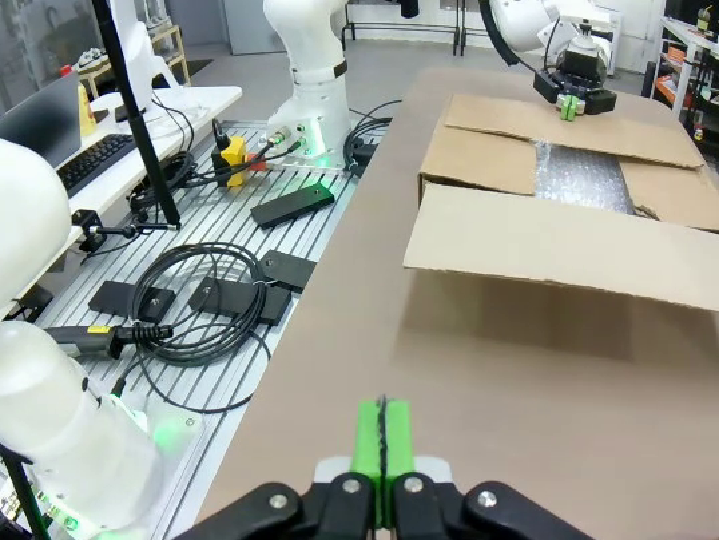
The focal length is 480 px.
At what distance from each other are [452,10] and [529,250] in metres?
4.25

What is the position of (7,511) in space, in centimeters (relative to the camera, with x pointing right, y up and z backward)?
(-45.1, -30.1, -43.0)

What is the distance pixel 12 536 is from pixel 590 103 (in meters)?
1.72

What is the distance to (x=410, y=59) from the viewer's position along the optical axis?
12.346 ft

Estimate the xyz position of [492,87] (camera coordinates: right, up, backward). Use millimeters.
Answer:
(279, 387, -932)

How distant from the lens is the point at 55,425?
350 millimetres

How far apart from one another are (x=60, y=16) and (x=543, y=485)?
12.649 ft

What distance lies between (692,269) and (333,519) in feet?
1.35

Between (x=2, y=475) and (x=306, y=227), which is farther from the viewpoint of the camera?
(x=306, y=227)

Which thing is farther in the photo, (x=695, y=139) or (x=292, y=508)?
(x=695, y=139)

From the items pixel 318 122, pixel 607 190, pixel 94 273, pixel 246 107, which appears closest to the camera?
pixel 607 190

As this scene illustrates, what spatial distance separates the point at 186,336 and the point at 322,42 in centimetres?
58.9

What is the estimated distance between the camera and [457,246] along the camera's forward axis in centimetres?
39.8

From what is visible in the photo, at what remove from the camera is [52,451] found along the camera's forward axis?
35.4 centimetres

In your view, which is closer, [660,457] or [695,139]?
[660,457]

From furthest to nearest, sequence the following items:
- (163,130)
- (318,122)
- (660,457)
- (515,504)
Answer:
(163,130)
(318,122)
(660,457)
(515,504)

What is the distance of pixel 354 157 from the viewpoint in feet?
3.21

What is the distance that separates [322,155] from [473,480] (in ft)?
2.58

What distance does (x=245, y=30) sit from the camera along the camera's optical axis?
4093 millimetres

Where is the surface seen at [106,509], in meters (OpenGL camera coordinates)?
(-0.275, -0.256, -0.418)

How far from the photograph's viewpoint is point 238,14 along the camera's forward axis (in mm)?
3983

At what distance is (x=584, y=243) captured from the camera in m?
0.39

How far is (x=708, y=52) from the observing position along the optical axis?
84.89 inches
